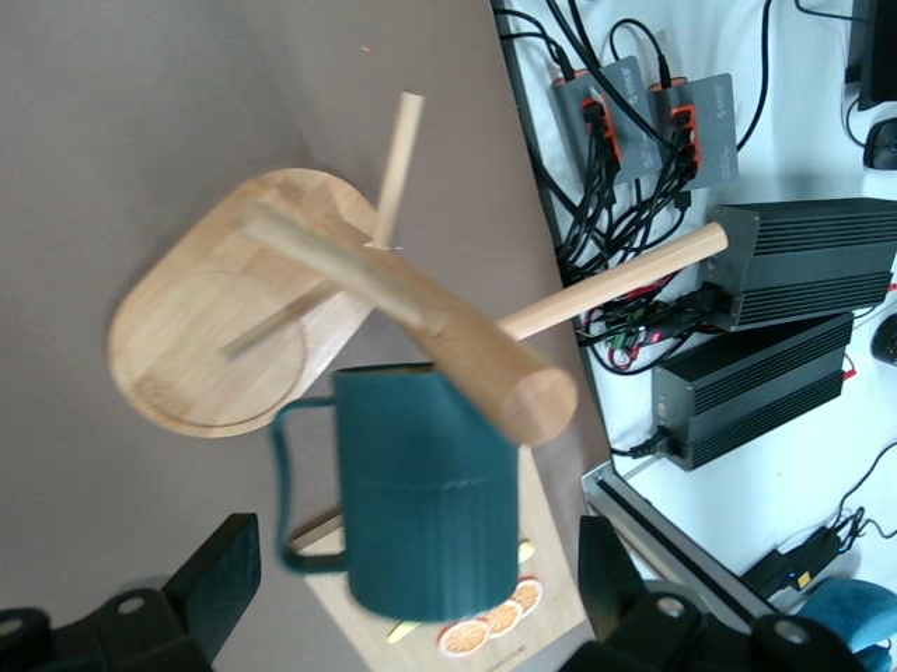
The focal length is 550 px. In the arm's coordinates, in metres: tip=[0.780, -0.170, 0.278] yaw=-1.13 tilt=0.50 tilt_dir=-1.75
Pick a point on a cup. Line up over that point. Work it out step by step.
Cup: pixel (421, 492)
Going straight down, the gripper lands at: (375, 469)
Offset right in the image ~ 0.013 m
Offset up in the image ~ -0.007 m
Image right, in the arm's axes = (cos(yaw), sin(yaw)) = (cos(-1.13), sin(-1.13)) = (0.427, -0.904)
Image up, in the arm's axes = (-sin(yaw), cos(yaw)) = (0.904, 0.427)
Move = offset right * image right + offset up * image up = 0.013 * (0.427, -0.904) + (-0.007) * (0.904, 0.427) = (-0.001, -0.015) m
Target = tip + move = (0.780, -0.170) + (-0.001, -0.015) = (0.779, -0.185) m
Length of the move = sqrt((-0.001)**2 + (-0.015)**2) = 0.015 m
Lined up before the move (within 0.02 m)? 0.015 < 0.02, so yes
